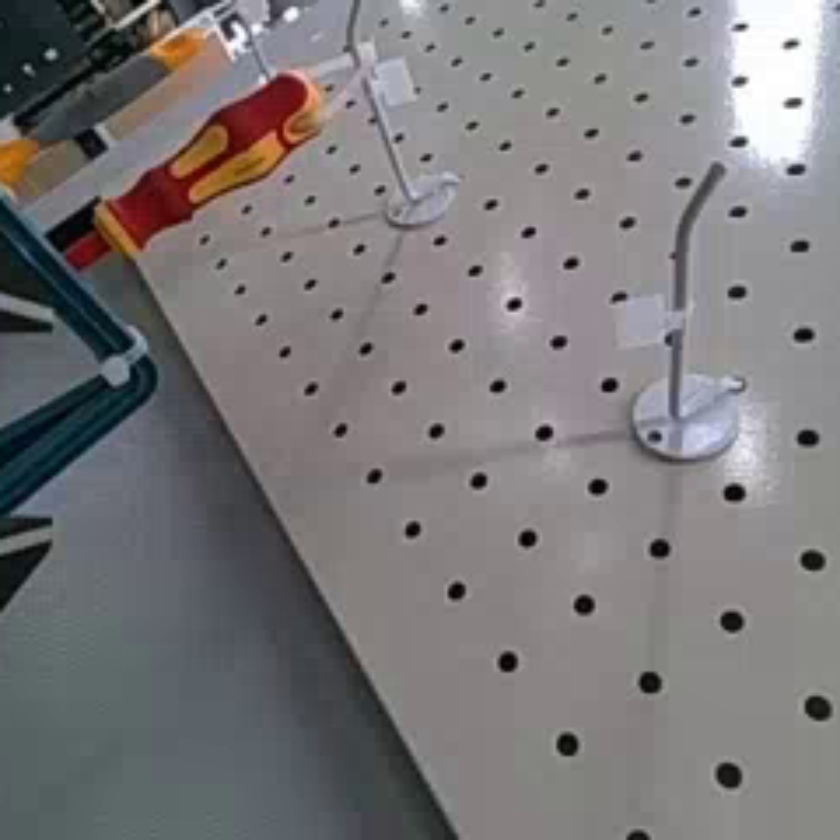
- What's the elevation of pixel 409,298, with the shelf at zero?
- around 2.7 centimetres
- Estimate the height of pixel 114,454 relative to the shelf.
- around 0.0 centimetres
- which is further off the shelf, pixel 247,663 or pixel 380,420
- pixel 380,420
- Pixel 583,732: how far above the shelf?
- around 2.8 centimetres
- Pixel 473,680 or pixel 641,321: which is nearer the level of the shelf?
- pixel 473,680
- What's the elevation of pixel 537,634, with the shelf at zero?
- around 2.8 centimetres
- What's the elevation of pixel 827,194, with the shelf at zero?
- around 2.5 centimetres
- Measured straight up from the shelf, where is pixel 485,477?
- around 2.7 centimetres
